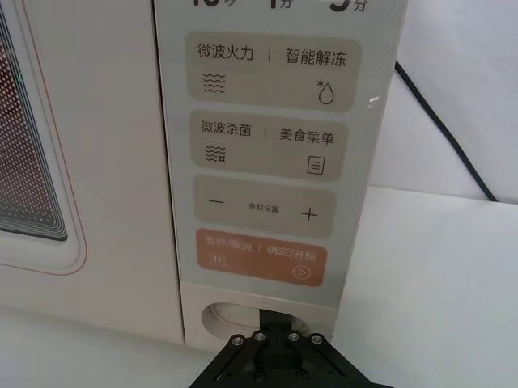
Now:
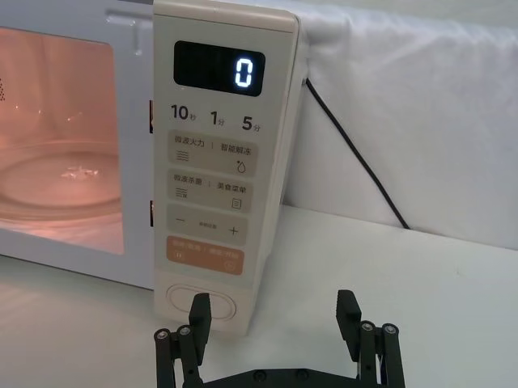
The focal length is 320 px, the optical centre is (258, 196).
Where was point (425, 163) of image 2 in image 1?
out of view
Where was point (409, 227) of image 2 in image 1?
[496, 199]
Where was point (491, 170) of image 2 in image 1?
out of view
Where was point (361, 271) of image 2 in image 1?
[455, 260]
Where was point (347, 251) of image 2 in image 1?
[428, 234]
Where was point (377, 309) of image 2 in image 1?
[498, 314]
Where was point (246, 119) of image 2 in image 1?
out of view
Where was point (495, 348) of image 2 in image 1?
out of view
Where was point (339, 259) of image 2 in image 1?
[421, 246]
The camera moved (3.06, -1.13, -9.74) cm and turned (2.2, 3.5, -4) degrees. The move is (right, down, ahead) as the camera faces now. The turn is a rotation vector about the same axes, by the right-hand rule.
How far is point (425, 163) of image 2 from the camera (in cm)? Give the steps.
Same point in image 1: out of view, so can't triangulate
Depth ≈ 45.3 cm
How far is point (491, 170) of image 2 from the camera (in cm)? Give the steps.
Same point in image 1: out of view, so can't triangulate
Depth ≈ 43.3 cm
